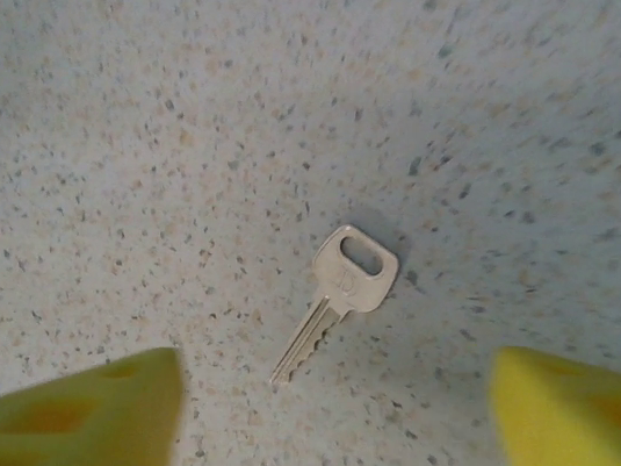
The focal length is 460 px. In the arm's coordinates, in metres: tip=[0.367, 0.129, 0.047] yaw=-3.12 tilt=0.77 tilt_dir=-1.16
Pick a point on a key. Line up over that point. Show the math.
Key: at (347, 289)
Going straight down, the gripper lands at: (382, 355)
Error right in the picture ~ -0.010 m
Error up in the picture ~ 0.018 m
Picture right, in the arm's axes = (cos(yaw), sin(yaw)) = (cos(-3.12), sin(-3.12)) = (-1.000, -0.022)
Picture up, in the arm's axes = (-sin(yaw), cos(yaw)) = (0.022, -1.000)
Move = error right * picture right + error up * picture up = -0.010 * (-1.000, -0.022) + 0.018 * (0.022, -1.000) = (0.010, -0.018) m
Goal = tip + move = (0.367, 0.129) + (0.010, -0.018) = (0.377, 0.111) m
Distance to move = sqrt(0.010**2 + (-0.018)**2) = 0.021 m
Lined up before moving (within 0.02 m)? 0.021 >= 0.02, so no
